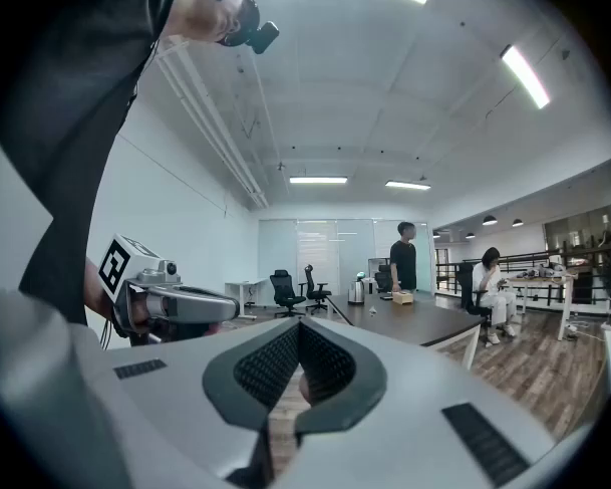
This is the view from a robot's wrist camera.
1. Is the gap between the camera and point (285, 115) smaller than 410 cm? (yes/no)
Yes.
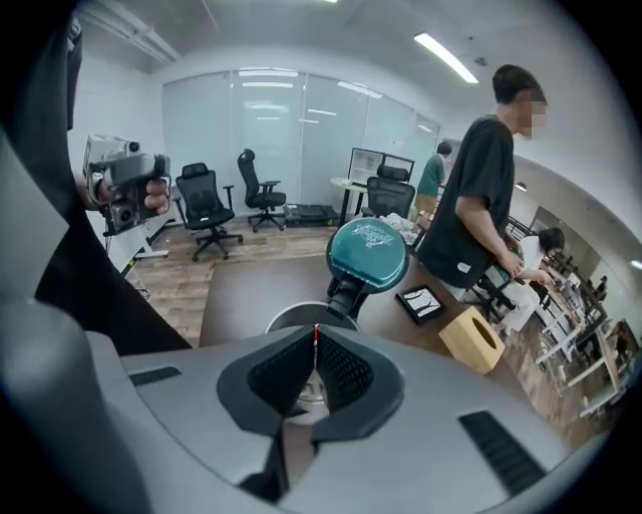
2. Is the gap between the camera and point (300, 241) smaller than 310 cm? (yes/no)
Yes.
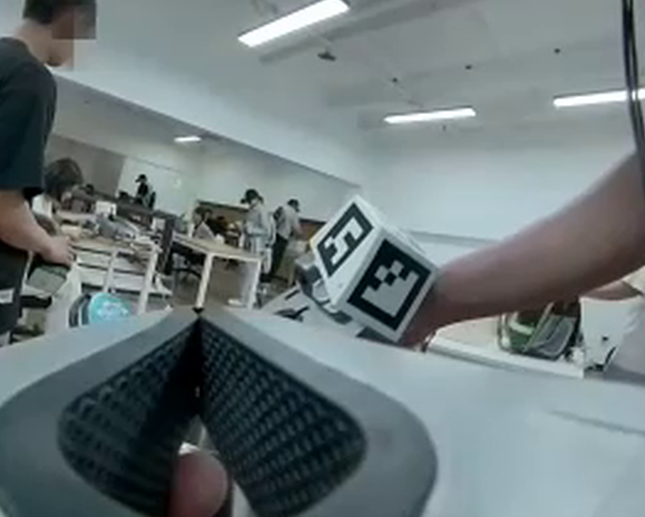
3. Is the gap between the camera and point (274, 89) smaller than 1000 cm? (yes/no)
Yes.
